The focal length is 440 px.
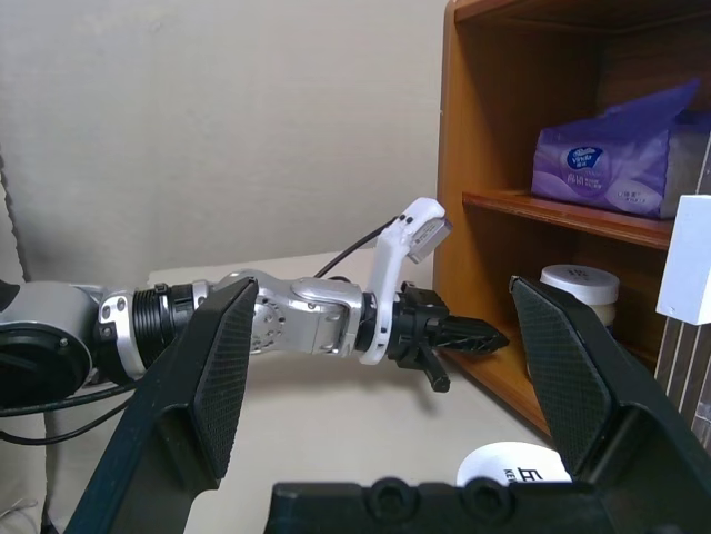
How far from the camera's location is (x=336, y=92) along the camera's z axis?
2.636 ft

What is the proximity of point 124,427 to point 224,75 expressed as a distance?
0.773 meters

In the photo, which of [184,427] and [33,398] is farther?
[33,398]

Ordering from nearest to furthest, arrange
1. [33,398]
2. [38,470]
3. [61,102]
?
1. [33,398]
2. [61,102]
3. [38,470]

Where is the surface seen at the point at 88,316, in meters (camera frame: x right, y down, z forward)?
(-0.164, 0.032, 0.273)

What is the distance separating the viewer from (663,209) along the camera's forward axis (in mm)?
233

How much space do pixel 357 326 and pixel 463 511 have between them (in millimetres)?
242

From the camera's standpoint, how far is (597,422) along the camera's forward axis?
7.0 cm

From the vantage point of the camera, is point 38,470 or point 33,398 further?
point 38,470

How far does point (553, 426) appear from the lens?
8.5 cm

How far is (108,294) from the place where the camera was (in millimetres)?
289

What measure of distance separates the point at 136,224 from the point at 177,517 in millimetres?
779

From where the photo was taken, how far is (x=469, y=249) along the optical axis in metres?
0.346

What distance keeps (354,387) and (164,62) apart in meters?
0.628

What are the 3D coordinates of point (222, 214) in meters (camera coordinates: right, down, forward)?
(-0.232, -0.095, 0.802)

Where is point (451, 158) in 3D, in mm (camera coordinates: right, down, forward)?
(74, -78, 319)

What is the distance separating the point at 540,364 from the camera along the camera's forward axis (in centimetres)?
9.2

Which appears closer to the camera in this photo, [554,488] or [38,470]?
[554,488]

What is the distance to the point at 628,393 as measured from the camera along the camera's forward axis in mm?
67

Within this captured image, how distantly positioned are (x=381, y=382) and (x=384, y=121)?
2.033ft

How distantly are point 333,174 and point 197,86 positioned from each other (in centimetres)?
28.0

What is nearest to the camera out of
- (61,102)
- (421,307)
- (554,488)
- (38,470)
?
(554,488)

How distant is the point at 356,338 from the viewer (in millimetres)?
308
